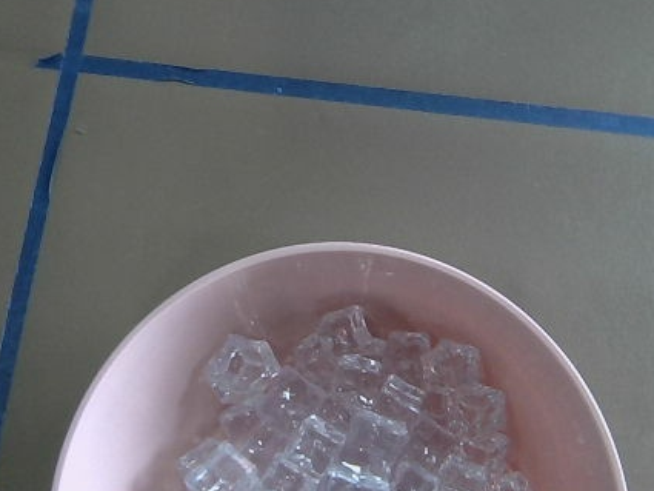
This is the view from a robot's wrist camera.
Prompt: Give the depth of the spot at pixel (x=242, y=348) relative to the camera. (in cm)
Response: The spot at pixel (x=242, y=348) sits about 31.5 centimeters away.

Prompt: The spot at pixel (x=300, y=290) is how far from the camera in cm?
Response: The depth is 29.2 centimeters.

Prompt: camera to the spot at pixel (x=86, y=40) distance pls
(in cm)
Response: Depth: 38.5 centimeters.

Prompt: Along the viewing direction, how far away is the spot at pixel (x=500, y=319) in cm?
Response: Somewhere near 26.1 centimeters.

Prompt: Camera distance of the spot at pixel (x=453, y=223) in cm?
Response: That's 35.6 centimeters.

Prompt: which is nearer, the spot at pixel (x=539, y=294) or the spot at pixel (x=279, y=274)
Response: Going with the spot at pixel (x=279, y=274).

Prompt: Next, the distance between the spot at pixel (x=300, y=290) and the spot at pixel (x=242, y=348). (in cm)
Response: It's about 4.4 centimeters.

